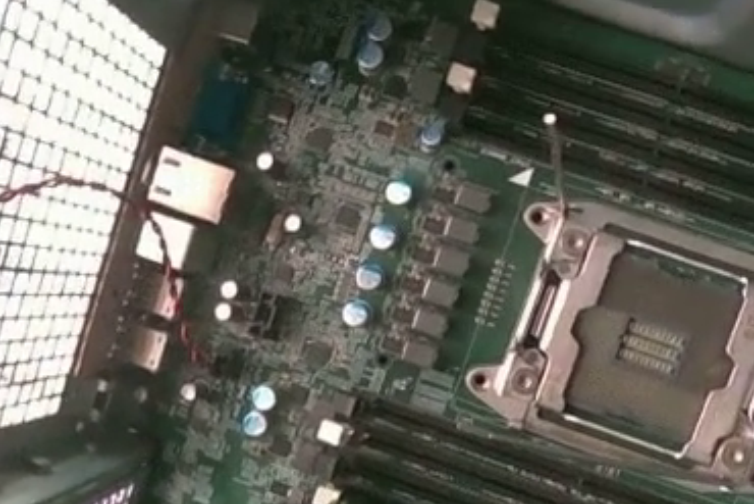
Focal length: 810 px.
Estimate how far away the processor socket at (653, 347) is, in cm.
25.4
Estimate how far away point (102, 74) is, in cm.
20.1
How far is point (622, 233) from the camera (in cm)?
25.3
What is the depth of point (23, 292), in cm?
19.9
